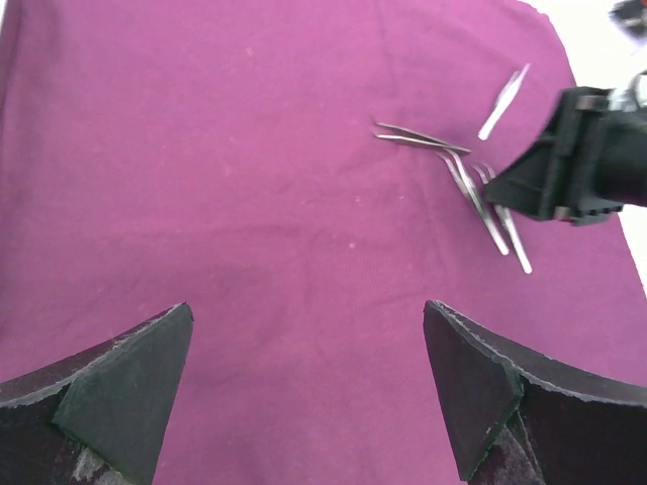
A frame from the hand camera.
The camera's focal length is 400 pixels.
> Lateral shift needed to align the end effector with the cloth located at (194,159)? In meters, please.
Left by 0.082 meters
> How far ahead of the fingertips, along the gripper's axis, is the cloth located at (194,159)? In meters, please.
About 0.140 meters
